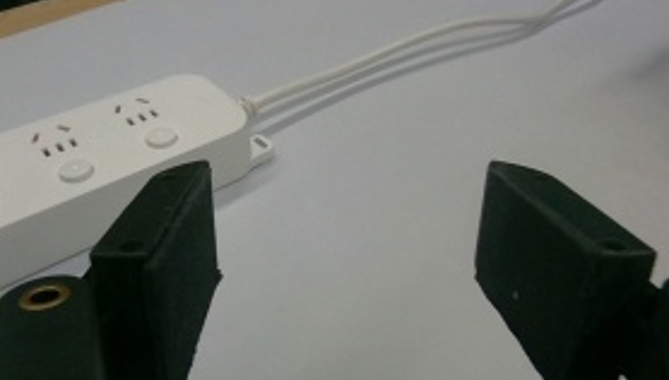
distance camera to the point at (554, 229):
0.086 metres
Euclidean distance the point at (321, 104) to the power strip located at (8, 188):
0.187 metres
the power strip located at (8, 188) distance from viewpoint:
0.221 metres
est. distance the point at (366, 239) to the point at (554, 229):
0.168 metres
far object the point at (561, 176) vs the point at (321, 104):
the point at (321, 104)
